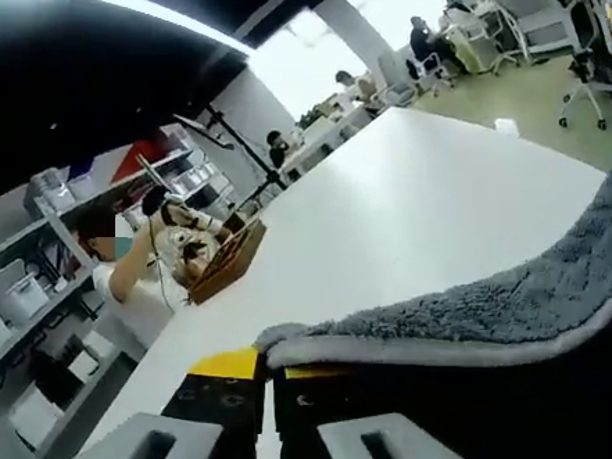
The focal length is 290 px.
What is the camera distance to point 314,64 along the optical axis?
16.290ft

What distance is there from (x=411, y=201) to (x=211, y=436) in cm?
50.0

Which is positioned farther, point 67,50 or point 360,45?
point 360,45

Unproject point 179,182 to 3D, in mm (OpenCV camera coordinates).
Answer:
(-1686, -633, 3637)

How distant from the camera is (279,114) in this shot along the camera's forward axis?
524.2 cm

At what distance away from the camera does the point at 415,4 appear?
4.105 m

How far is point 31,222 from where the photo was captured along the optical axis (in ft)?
6.188

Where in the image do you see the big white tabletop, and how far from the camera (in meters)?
(414,211), 0.468 meters

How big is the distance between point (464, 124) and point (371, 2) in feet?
18.853

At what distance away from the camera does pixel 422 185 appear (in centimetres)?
51.3

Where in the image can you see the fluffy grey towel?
(537, 300)

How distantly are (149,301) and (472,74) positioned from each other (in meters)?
5.077

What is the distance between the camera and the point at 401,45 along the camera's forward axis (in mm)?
4670

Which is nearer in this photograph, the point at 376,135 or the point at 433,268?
the point at 433,268

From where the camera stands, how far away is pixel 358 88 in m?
3.848

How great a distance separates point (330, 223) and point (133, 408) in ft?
2.347

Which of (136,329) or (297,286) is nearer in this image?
(297,286)

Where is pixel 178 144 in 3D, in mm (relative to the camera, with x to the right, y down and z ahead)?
(-2012, -1355, 4211)

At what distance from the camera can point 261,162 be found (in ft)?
6.501
